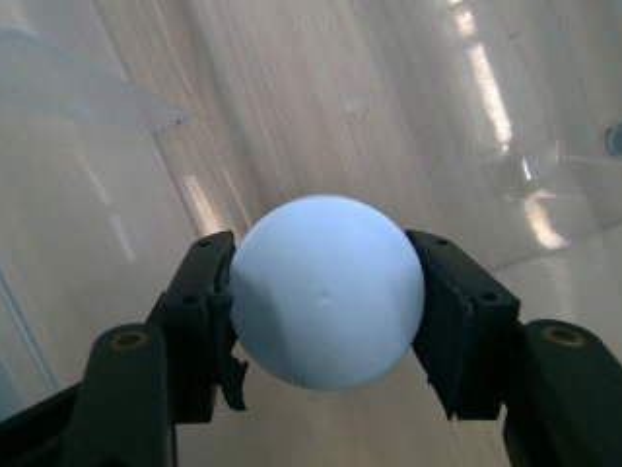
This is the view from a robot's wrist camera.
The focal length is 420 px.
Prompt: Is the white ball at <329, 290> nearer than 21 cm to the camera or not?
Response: Yes.

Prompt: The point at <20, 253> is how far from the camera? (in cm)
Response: It's 15.2 cm away.

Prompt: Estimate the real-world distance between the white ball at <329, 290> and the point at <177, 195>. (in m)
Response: It comes to 0.086 m.

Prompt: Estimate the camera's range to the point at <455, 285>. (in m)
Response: Maybe 0.079 m.

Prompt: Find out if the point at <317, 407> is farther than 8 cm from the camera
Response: Yes.

